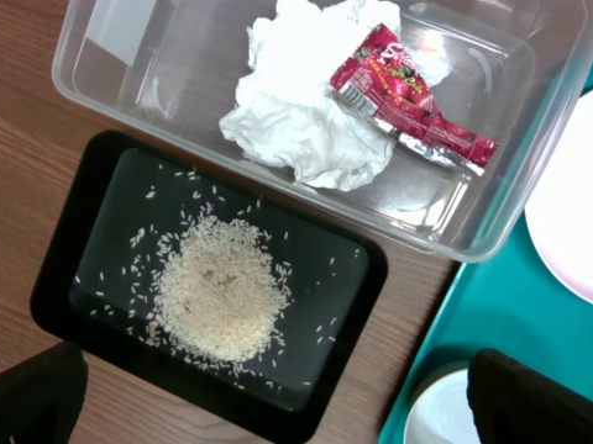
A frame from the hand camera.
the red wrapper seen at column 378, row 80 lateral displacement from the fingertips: Right: 3.0 inches.
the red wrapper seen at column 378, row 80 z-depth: 12.3 inches.
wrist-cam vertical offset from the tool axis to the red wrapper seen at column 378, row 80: Up: 1.4 inches.
